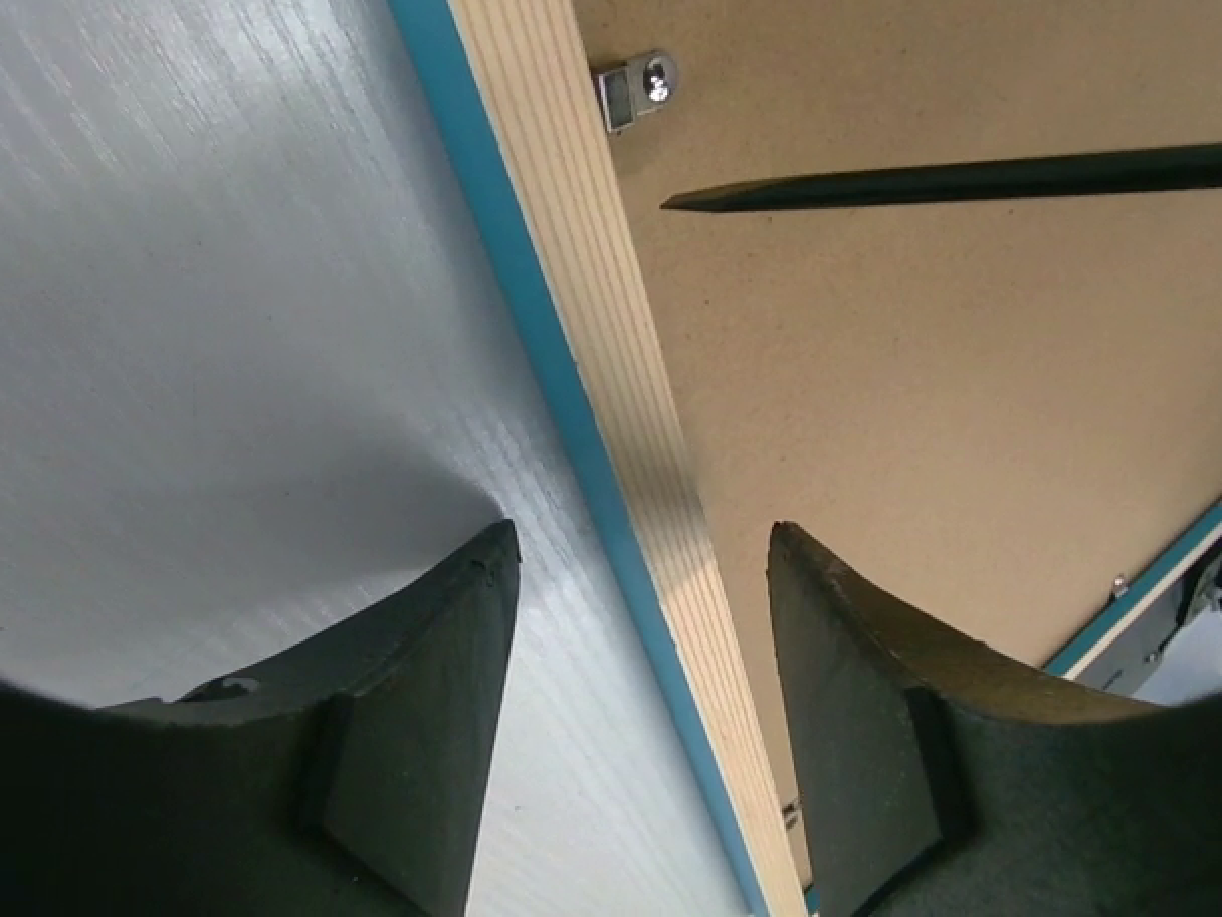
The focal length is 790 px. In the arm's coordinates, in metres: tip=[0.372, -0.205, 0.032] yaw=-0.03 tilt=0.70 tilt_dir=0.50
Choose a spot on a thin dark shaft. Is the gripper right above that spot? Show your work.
Thin dark shaft: pixel (1216, 163)
Going straight down, the gripper lands at: (639, 537)
Error right in the image ≈ 0.023 m
Error up in the image ≈ 0.077 m
Image right, in the arm's axes = (cos(yaw), sin(yaw)) = (cos(-0.03), sin(-0.03)) = (1.000, -0.030)
Image up, in the arm's axes = (-sin(yaw), cos(yaw)) = (0.030, 1.000)
Move = error right × image right + error up × image up = 0.023 × (1.000, -0.030) + 0.077 × (0.030, 1.000) = (0.025, 0.076) m
Goal = tip + move = (0.372, -0.205) + (0.025, 0.076) = (0.397, -0.129) m
Length of the move = √(0.025² + 0.076²) = 0.080 m
Lined up (within 0.02 m)? 0.080 ≥ 0.02, so no
